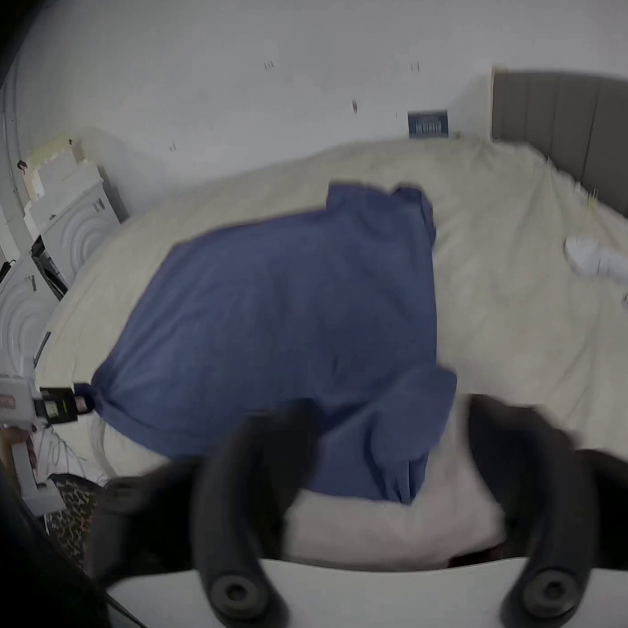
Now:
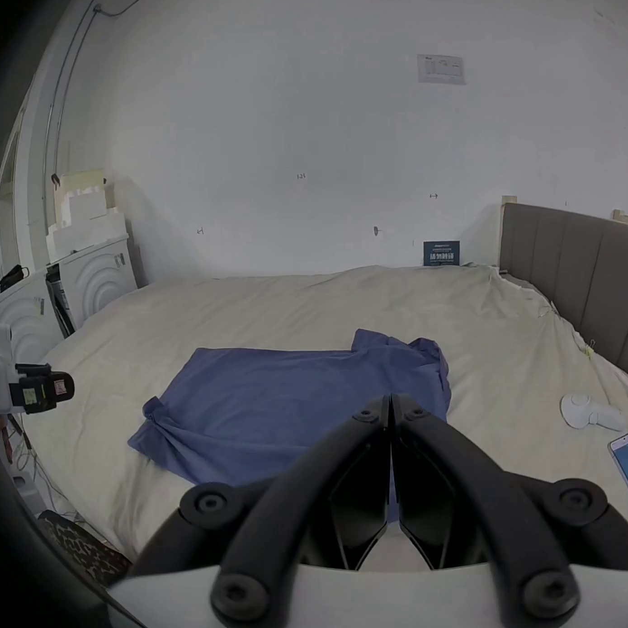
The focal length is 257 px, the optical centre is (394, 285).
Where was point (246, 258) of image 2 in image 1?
[222, 160]
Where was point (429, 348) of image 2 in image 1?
[411, 192]
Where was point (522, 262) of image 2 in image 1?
[515, 129]
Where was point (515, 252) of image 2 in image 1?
[507, 120]
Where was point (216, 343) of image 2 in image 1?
[192, 235]
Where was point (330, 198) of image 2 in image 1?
[302, 80]
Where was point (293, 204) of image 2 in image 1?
[264, 93]
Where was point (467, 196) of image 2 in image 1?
[452, 66]
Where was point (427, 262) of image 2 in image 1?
[413, 134]
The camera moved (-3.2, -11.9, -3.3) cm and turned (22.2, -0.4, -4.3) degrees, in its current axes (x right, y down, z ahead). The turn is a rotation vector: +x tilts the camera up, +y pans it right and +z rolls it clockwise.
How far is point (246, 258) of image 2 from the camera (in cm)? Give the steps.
Same point in image 1: (222, 160)
Lens distortion: too large to triangulate
Estimated depth ≈ 120.5 cm
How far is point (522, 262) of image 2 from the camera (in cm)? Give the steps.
Same point in image 1: (515, 129)
Lens distortion: too large to triangulate
Estimated depth ≈ 89.2 cm
